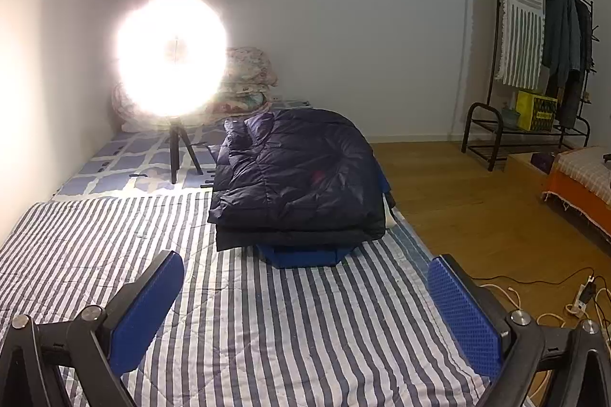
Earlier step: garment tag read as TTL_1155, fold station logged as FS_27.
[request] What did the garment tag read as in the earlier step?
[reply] TTL_1155
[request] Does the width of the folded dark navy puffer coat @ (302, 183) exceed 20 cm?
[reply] Yes
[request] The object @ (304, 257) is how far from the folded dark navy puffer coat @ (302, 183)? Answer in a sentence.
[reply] The folded dark navy puffer coat @ (302, 183) and the object @ (304, 257) sit about 12.3 cm from each other.
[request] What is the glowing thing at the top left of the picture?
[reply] A bright round light on a tripod
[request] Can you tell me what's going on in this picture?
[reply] Two gripper jaws with blue pads reach over a striped bed where a folded dark navy puffer coat lies, with a bright round light on a tripod behind it and a clothes rack across the room.
